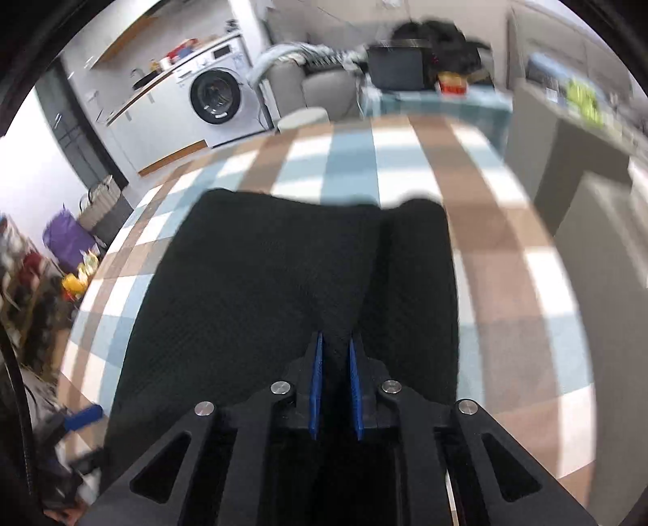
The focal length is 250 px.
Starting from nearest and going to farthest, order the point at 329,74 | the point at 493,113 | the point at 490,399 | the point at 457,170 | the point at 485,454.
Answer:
the point at 485,454 < the point at 490,399 < the point at 457,170 < the point at 493,113 < the point at 329,74

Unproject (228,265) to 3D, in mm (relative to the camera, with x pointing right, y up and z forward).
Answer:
(-92, 11, 205)

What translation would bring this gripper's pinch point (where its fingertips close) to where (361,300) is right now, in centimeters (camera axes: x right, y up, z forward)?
(1.7, 2.3, 2.4)

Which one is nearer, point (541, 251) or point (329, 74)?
point (541, 251)

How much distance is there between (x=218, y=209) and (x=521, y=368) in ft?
1.070

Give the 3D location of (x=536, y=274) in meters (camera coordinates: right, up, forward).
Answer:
(0.183, 0.004, 0.169)

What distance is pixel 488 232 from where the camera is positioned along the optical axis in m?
0.204

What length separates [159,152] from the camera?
6.799ft

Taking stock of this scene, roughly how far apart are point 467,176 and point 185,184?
486 millimetres

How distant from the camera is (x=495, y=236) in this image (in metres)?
0.200

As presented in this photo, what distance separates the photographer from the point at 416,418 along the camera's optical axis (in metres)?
0.060

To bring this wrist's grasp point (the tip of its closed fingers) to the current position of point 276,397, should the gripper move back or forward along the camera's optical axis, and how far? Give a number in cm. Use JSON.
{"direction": "back", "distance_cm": 5.9}

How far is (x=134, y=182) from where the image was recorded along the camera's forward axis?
229.2cm

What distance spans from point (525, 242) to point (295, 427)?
0.249 meters

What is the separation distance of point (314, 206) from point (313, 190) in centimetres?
6.4

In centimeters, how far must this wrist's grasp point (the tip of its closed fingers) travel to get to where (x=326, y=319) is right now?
2.6

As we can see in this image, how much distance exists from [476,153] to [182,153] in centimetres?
284.2

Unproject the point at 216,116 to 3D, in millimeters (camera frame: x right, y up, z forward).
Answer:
(-1004, 1391, 1630)

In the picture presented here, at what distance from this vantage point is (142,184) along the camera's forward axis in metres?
2.157

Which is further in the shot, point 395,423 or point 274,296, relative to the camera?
point 274,296

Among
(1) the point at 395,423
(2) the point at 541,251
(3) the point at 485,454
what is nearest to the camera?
(3) the point at 485,454

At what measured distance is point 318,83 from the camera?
4.120ft

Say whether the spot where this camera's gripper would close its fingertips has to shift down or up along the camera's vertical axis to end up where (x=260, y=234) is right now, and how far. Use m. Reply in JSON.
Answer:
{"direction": "up", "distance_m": 0.077}

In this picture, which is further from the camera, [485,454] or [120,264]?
[120,264]

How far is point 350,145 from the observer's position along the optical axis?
1.119ft

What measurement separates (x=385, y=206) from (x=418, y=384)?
0.617ft

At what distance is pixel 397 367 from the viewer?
0.121m
